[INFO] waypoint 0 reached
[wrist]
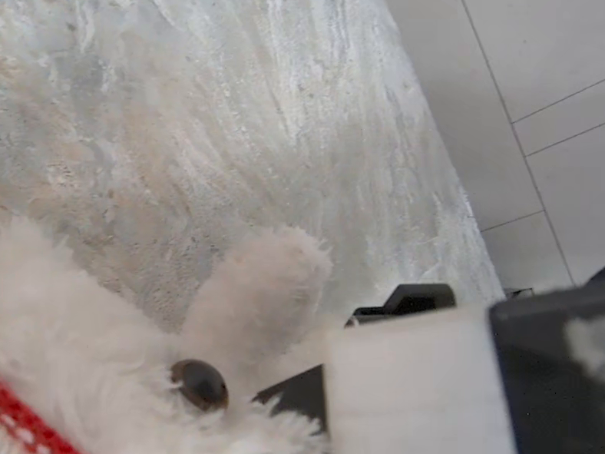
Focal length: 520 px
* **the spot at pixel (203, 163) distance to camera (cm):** 34.1
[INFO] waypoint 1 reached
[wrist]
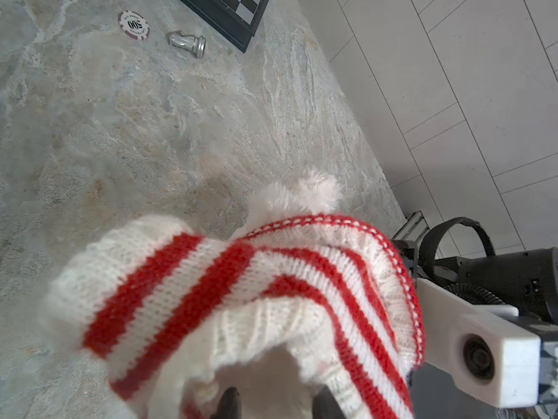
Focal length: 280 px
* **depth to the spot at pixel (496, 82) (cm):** 54.5
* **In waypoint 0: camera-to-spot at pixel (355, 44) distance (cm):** 55.0
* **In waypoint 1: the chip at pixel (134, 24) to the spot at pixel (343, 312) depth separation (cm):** 33.2
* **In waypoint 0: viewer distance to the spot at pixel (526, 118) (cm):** 66.8
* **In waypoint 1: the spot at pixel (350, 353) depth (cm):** 9.5
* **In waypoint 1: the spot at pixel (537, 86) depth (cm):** 50.9
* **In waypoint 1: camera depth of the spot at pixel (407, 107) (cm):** 65.9
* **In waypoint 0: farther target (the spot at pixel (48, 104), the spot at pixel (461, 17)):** spot at pixel (461, 17)
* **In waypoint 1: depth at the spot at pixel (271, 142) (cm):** 51.6
